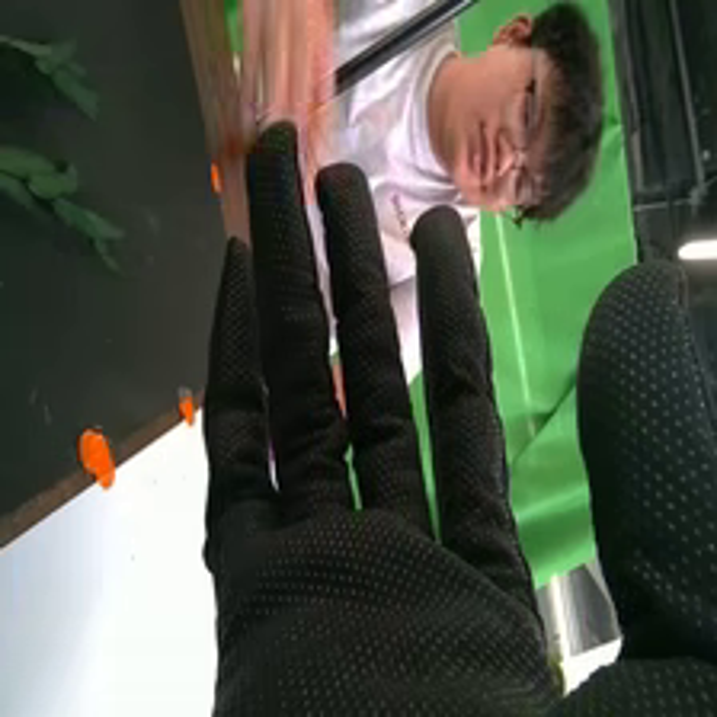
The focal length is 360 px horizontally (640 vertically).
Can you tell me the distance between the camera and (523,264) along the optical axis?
54.81 inches

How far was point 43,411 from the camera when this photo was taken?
17.6 cm

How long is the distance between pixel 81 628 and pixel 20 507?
0.044m

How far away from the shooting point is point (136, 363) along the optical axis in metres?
0.240

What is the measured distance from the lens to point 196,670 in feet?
0.804

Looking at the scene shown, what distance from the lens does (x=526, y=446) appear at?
1.541 metres

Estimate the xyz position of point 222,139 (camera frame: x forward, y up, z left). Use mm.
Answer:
(429, 145, 166)

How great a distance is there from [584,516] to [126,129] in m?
1.807

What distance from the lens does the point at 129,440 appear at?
0.735ft

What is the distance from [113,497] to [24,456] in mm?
47

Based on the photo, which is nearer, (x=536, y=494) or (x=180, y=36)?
(x=180, y=36)

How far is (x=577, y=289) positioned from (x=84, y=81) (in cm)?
151.1

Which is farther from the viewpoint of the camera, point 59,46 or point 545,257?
point 545,257

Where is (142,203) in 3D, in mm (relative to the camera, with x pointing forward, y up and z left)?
(271, 65, 166)

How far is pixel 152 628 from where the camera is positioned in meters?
0.217

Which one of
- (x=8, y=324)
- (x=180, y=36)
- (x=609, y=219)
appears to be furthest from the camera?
(x=609, y=219)

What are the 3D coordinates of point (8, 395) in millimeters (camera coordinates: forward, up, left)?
(162, -10, 160)

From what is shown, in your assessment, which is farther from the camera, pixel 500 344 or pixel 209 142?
pixel 500 344

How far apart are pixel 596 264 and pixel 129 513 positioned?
152.4 cm

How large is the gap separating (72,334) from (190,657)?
13.6cm

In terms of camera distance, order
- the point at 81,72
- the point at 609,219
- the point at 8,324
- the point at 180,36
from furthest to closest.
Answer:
the point at 609,219 → the point at 180,36 → the point at 81,72 → the point at 8,324

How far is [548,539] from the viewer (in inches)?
62.54

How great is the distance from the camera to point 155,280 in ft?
0.892
